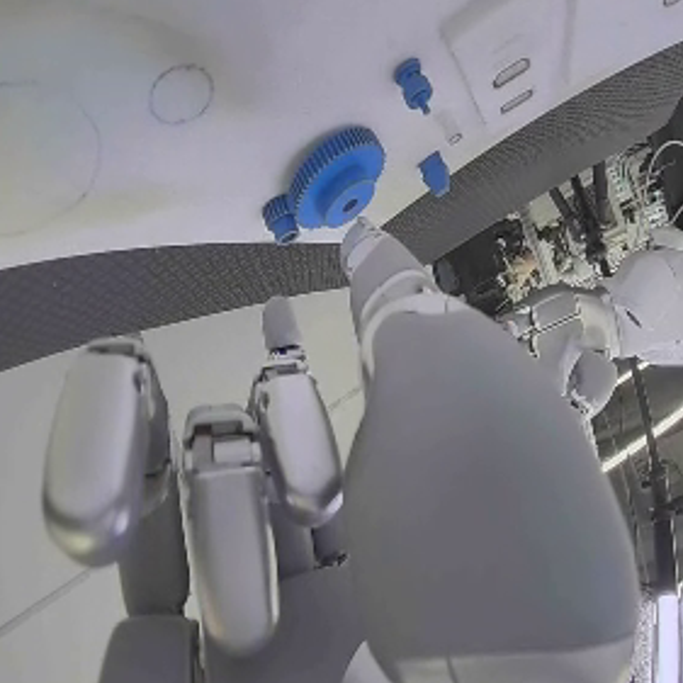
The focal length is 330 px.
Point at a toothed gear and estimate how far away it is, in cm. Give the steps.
Location: (334, 181)
Endpoints: (297, 218), (376, 139)
Size in pixels = sqrt((376 - 297)^2 + (218 - 139)^2) = 112 px
Physical size: about 6.0 cm
Depth = focal length * physical size / size in pixels = 330 * 6.0 / 112 = 17.7 cm
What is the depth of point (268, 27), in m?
0.086
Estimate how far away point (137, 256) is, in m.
0.167
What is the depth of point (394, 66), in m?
0.131
